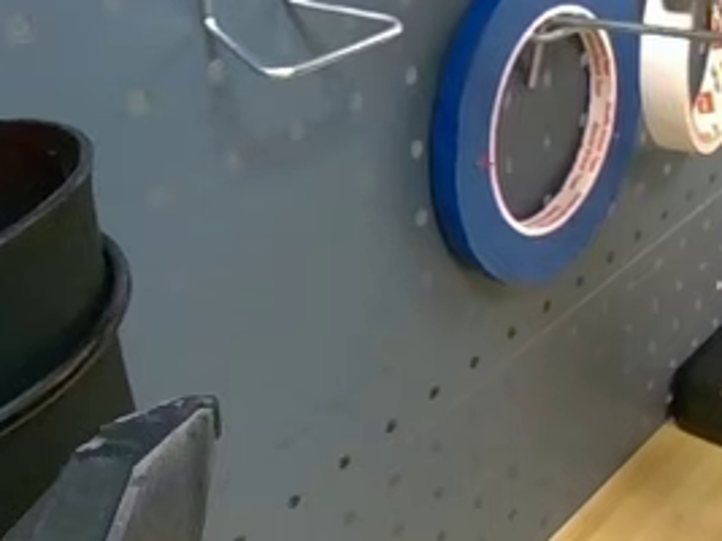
[request] In this image, is the spot at x=552, y=125 over 200mm away from the camera? Answer yes or no.
[reply] Yes
[request] What's the camera's distance to the blue tape roll at x=534, y=109?
[reply] Around 388mm
[request] For this image, determine the depth of the spot at x=244, y=320.
[reply] Around 311mm
[request] Am I right that the spot at x=431, y=412 is closer to the camera than the spot at x=12, y=28, or not? Answer yes or no.
[reply] No
